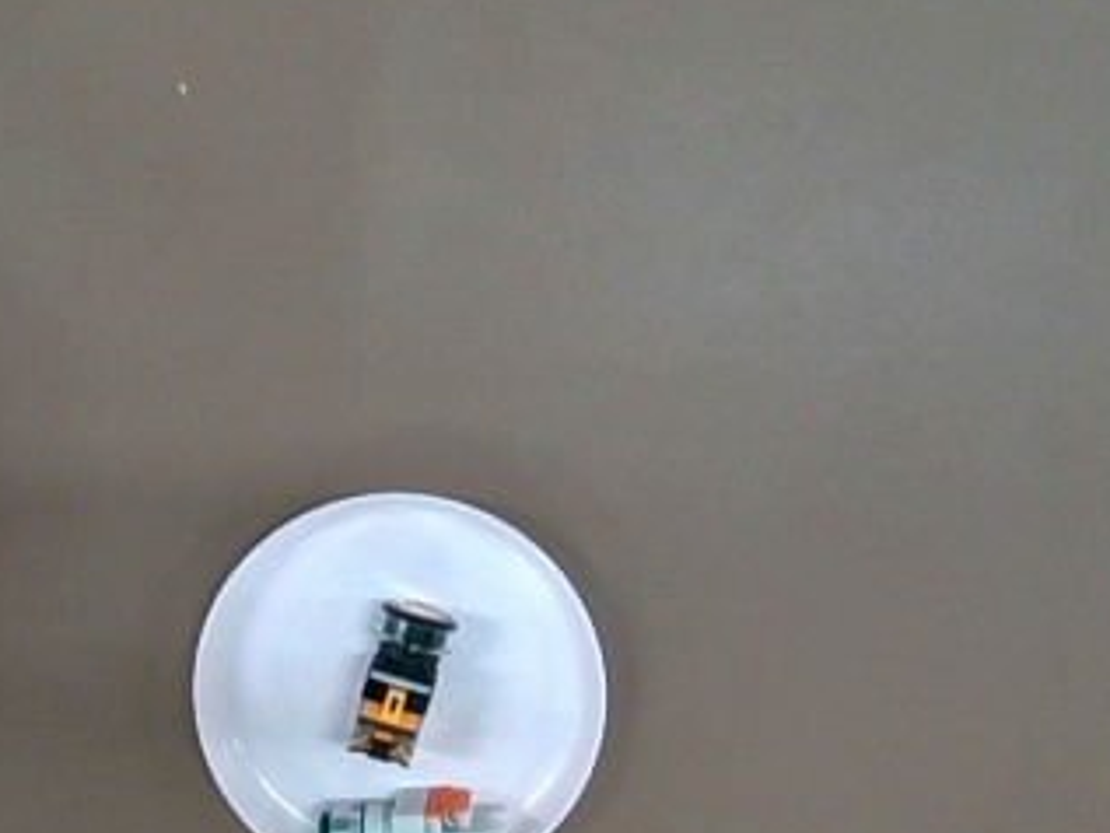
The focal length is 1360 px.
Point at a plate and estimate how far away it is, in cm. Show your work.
Location: (516, 726)
Edges: (194, 694), (604, 694)
Size in the image = 604 - 194 = 410 px
Real size ≈ 18.4 cm
Depth = focal length * real size / size in the image = 1360 * 18.4 / 410 = 61.0 cm
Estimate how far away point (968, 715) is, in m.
0.609
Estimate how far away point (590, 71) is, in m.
0.570
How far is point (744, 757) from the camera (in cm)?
61.7
